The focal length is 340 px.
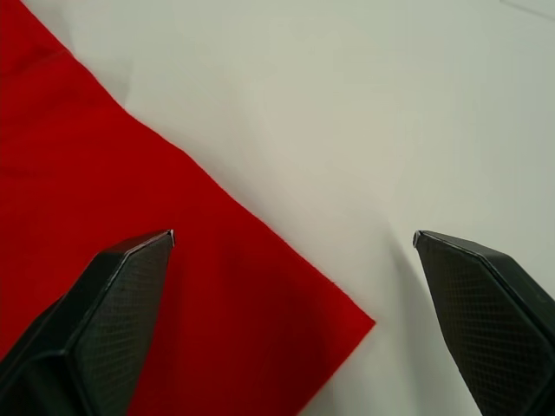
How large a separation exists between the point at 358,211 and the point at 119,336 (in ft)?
0.283

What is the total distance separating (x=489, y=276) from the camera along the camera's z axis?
0.217 feet

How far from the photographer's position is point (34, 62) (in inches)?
6.28

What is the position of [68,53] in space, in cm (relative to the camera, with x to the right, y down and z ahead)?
(-10.1, -7.3, 16.1)

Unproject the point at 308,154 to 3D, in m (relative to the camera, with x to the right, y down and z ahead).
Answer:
(0.012, -0.020, 0.137)

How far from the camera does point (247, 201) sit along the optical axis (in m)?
0.128

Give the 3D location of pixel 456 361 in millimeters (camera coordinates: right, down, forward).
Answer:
(42, 37, 79)

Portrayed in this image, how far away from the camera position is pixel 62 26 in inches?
7.61

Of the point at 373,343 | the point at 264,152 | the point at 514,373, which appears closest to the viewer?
the point at 514,373

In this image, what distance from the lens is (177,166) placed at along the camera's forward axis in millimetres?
137

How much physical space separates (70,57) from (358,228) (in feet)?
0.510

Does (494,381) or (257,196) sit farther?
(257,196)

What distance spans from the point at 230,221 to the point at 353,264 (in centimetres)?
4.6

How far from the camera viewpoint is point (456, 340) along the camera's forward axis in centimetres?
7.8

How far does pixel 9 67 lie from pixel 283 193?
5.69 inches

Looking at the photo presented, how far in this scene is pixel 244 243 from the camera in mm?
117

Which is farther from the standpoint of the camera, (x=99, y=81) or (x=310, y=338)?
(x=99, y=81)

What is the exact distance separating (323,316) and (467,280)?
4.6 cm

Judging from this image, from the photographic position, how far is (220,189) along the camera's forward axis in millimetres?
131

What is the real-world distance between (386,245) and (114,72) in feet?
0.514

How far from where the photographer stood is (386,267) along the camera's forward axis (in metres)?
0.112

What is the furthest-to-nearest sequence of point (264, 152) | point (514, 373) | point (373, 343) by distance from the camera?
point (264, 152)
point (373, 343)
point (514, 373)

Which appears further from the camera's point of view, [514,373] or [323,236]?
[323,236]
